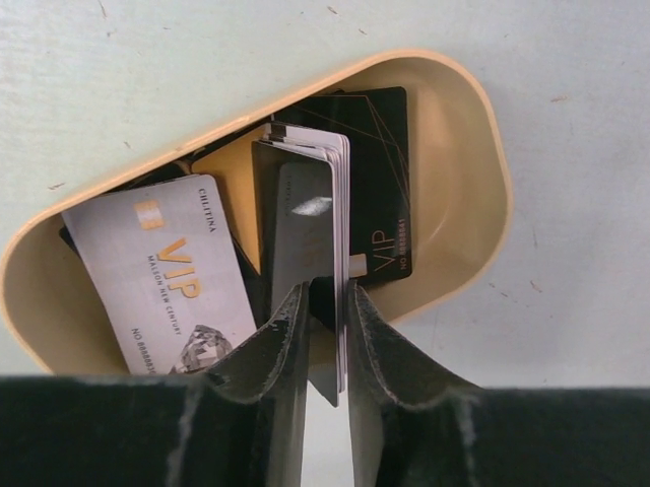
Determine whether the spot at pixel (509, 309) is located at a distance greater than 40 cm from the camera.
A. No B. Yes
A
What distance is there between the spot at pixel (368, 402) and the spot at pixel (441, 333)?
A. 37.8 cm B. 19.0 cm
B
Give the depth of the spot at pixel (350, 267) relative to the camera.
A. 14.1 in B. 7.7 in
B
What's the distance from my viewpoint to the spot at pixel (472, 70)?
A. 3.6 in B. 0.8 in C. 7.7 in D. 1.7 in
C
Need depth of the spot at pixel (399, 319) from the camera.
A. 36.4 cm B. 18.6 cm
B
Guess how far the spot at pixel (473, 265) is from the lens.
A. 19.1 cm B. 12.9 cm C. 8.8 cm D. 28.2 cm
A
